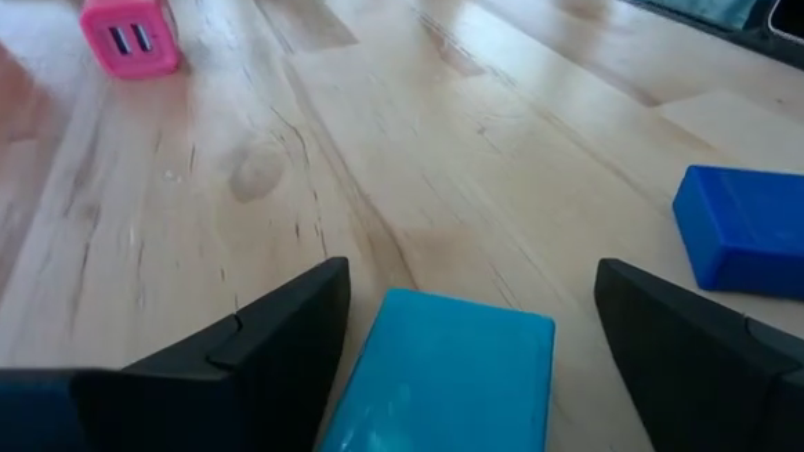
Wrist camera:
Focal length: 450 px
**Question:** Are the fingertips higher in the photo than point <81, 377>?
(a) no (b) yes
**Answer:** b

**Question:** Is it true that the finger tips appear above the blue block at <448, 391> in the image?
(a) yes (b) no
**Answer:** a

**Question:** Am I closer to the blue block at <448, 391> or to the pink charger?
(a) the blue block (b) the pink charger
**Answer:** a

